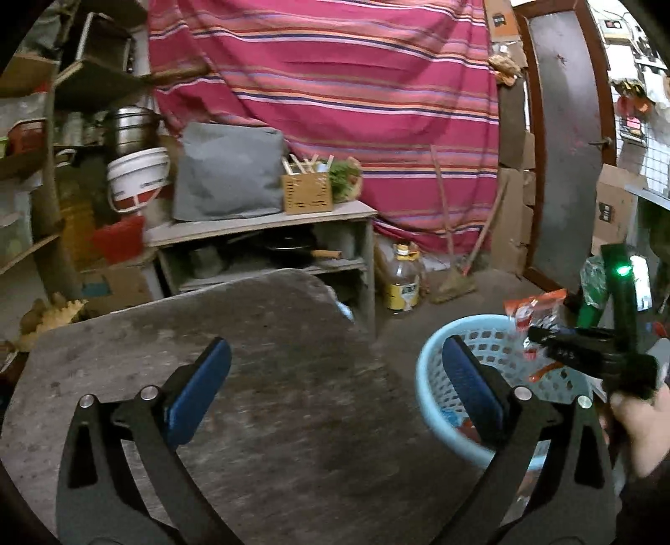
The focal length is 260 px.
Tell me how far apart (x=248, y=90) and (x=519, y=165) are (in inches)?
61.82

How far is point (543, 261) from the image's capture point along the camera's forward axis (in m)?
1.223

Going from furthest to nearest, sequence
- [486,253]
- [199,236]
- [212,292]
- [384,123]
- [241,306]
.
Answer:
[486,253], [384,123], [199,236], [212,292], [241,306]

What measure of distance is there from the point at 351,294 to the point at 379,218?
0.424 meters

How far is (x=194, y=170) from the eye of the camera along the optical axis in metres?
0.767

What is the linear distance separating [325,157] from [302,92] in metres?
0.327

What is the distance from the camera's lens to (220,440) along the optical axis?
19.9cm

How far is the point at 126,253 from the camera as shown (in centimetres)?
67.1

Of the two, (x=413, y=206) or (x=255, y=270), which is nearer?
(x=255, y=270)

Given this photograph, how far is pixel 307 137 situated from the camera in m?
1.031

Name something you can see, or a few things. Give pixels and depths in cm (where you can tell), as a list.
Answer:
- worn grey table (251,377): 28.3 cm
- light blue perforated basket (439,372)
- oil bottle (401,276): 113.8 cm
- broom (452,285): 130.0 cm
- wooden shelf (260,221): 77.7 cm

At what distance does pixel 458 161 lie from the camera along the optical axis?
4.039 ft

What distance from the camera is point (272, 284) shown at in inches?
19.19

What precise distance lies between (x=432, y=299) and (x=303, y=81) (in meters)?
1.230

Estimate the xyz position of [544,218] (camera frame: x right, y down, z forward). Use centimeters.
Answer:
(125.7, -29.6, 115.7)

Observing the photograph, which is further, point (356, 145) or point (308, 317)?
point (356, 145)

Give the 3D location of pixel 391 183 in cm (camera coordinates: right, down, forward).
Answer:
(28.0, -41.3, 121.1)

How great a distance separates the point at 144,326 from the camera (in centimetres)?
36.9
